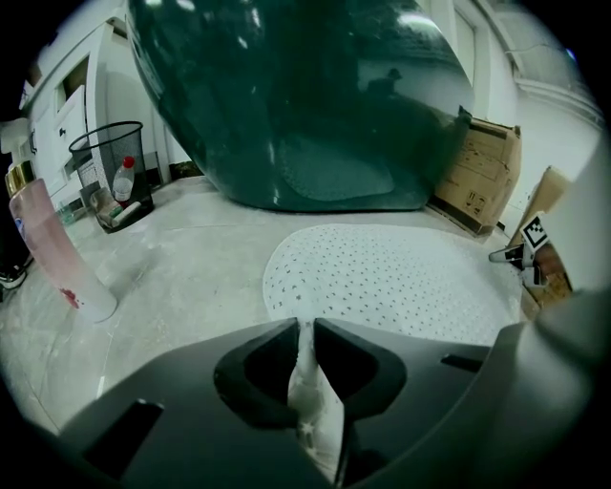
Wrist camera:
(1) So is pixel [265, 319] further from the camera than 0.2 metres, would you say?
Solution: No.
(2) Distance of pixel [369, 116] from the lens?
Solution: 0.216 metres.
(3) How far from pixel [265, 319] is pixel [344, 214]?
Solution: 0.327 metres.
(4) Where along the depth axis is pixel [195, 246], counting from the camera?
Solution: 0.223 metres.
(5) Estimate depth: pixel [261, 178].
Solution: 0.275 metres.
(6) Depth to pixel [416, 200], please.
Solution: 0.463 metres.
